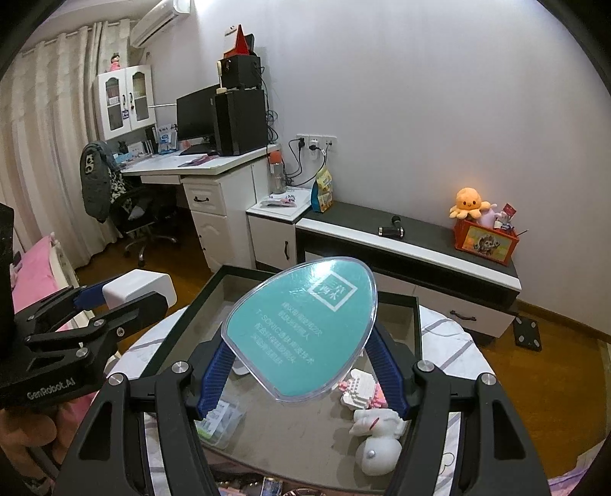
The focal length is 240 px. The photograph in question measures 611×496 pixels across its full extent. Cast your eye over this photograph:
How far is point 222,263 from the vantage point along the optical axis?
4.497 ft

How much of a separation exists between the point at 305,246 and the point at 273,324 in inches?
44.56

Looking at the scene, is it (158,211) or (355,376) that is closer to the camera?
(355,376)

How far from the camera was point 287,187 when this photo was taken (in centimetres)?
142.6

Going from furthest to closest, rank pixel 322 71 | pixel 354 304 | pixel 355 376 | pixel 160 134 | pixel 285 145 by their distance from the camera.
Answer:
pixel 160 134
pixel 285 145
pixel 322 71
pixel 355 376
pixel 354 304

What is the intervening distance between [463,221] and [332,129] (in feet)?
2.670

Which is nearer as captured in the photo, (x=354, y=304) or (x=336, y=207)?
(x=354, y=304)

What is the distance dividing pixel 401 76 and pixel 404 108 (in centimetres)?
17.7

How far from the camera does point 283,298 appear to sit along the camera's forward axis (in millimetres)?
96

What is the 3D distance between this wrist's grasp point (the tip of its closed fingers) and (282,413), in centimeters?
15.2

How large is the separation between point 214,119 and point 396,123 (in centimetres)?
92.6

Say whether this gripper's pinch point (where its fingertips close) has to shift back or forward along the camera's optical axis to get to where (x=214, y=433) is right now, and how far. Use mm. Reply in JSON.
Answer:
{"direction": "forward", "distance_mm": 36}

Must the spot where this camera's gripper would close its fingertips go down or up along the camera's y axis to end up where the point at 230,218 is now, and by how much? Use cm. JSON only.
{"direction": "up", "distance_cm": 25.4}

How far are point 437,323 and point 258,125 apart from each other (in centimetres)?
128.0

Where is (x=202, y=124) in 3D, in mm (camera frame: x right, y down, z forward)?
(-658, -918, 1277)

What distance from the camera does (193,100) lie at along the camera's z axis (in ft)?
3.920

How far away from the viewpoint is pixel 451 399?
5.8 cm

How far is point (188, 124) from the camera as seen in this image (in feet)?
4.335

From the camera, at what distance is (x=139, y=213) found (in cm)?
141.8

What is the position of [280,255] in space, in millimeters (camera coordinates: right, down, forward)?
(-115, -33, 1308)

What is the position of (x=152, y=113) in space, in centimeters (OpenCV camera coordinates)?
(-143.9, -144.3, 161.1)

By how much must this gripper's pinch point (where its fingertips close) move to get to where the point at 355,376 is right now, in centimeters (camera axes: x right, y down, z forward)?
(5.5, 8.2, 8.9)

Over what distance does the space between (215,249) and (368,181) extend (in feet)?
3.105

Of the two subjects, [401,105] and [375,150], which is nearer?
[401,105]

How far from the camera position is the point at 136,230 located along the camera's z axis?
152.4cm

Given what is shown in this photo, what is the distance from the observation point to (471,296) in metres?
0.858

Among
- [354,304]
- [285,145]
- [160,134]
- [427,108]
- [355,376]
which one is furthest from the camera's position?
[160,134]
